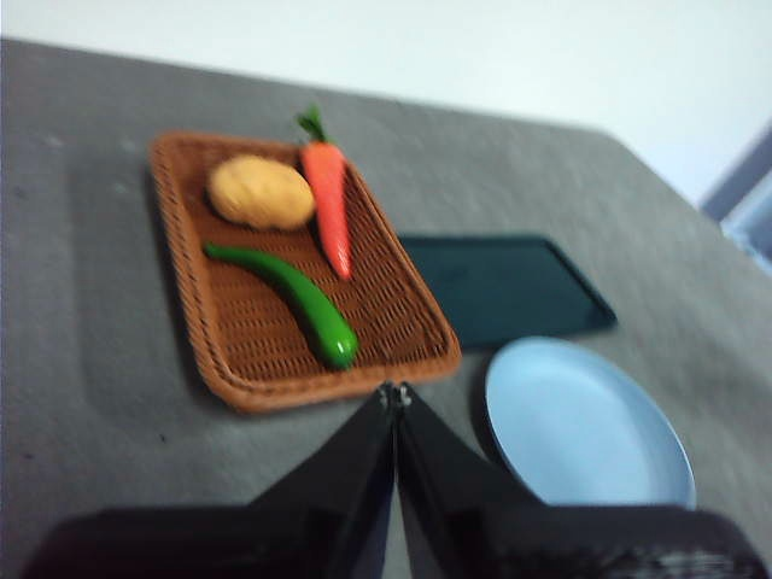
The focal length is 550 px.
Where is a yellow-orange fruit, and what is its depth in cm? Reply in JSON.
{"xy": [261, 193], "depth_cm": 47.3}
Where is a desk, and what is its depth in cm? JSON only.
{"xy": [97, 338], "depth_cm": 38.4}
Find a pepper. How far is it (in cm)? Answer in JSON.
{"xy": [316, 311], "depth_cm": 42.4}
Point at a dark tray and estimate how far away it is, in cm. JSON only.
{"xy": [507, 290], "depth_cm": 61.3}
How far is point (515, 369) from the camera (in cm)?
51.9
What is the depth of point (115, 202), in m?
0.481
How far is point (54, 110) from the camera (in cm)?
53.7
